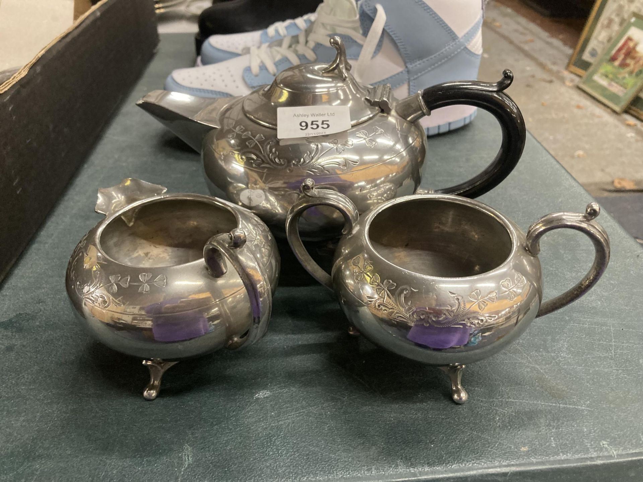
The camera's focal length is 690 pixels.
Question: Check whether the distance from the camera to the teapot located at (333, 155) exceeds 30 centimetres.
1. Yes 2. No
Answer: 1

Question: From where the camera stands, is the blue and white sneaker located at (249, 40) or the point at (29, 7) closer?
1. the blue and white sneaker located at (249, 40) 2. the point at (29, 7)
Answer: 2

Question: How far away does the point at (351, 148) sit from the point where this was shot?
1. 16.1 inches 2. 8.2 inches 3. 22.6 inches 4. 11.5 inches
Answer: 1

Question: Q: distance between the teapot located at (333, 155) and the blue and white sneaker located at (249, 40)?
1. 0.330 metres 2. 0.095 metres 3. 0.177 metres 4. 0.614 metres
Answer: 1

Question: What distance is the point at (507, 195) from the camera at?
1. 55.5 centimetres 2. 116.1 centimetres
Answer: 1

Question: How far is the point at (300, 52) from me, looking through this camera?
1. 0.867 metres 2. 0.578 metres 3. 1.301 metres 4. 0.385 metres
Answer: 2

